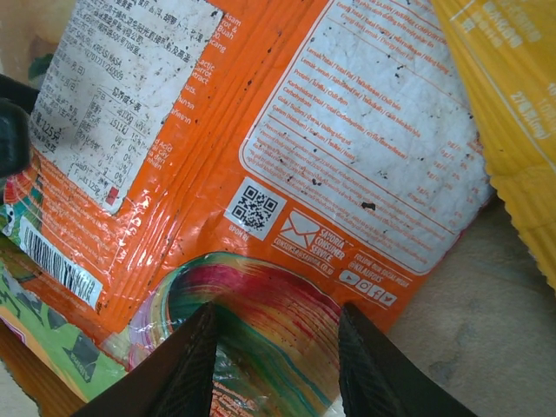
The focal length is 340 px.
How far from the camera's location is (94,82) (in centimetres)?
9.8

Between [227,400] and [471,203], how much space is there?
87 mm

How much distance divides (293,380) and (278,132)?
0.069m

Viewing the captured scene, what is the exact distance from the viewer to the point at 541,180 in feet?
0.238

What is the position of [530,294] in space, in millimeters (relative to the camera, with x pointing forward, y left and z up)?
(86, -65, -23)

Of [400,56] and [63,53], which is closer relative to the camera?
[400,56]

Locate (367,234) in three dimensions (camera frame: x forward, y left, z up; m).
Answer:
(0.086, -0.023, -0.007)

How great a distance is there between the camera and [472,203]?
8.4 centimetres

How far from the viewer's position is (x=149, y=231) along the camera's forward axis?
98mm

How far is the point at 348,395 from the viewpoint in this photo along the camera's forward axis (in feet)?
0.269

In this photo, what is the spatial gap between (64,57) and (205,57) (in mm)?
47

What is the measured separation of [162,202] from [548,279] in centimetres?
9.5

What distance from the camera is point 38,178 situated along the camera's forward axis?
107 millimetres

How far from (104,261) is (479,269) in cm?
10.8

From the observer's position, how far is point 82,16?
0.098m

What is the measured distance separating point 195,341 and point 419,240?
59 mm

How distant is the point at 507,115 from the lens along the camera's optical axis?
0.072 metres

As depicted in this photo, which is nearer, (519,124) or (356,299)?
(519,124)

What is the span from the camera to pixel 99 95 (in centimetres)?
9.8

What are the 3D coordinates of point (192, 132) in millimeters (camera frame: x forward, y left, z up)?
(90, 22, 19)
